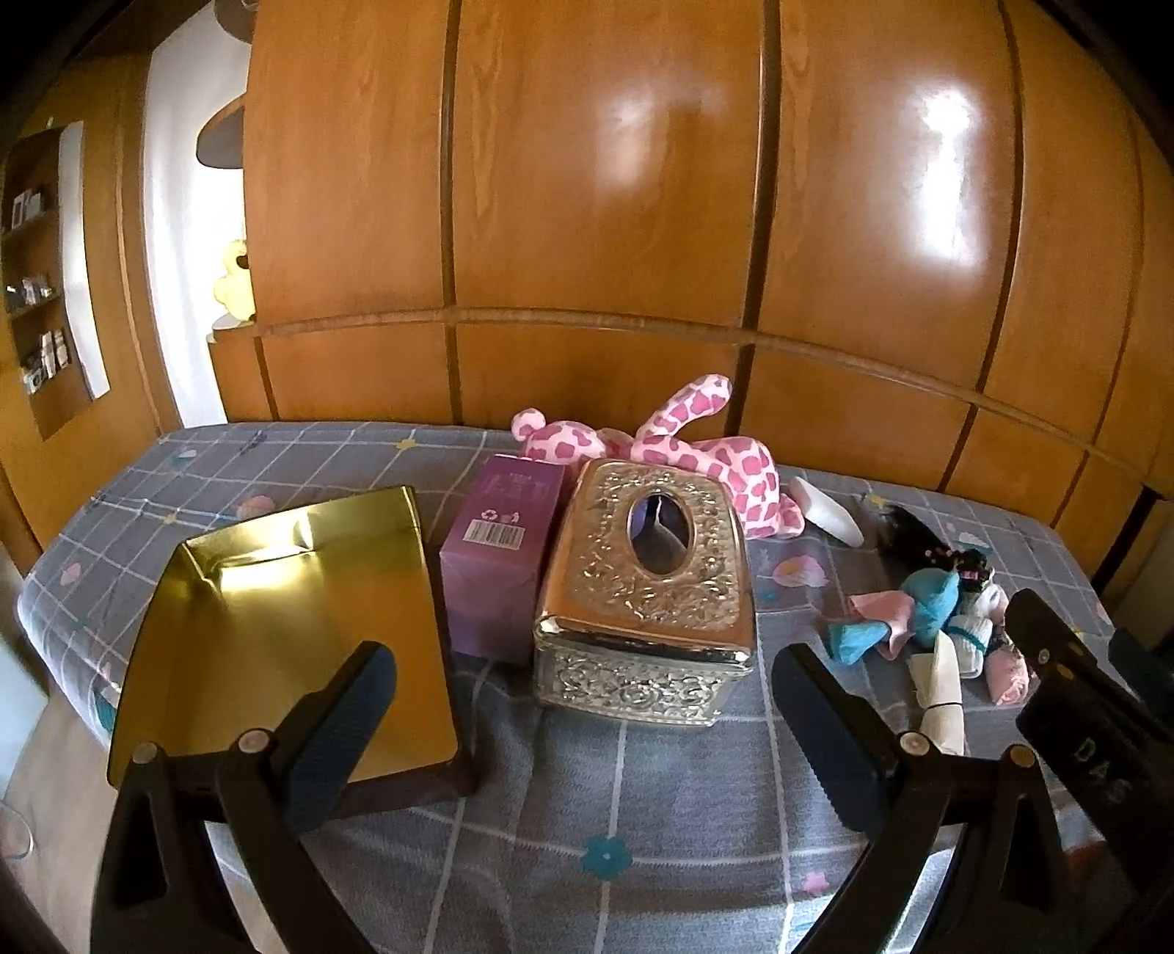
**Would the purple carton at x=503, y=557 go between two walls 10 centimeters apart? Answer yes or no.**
yes

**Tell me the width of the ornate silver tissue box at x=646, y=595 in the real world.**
~11.7 centimeters

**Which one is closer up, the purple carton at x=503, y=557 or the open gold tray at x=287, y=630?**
the purple carton

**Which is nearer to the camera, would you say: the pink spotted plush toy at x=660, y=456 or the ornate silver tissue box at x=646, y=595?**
the ornate silver tissue box

